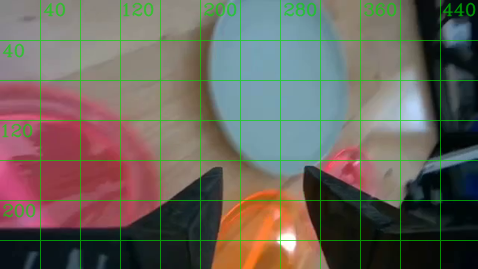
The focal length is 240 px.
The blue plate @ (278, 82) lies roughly 17.8 cm from the fingertips.
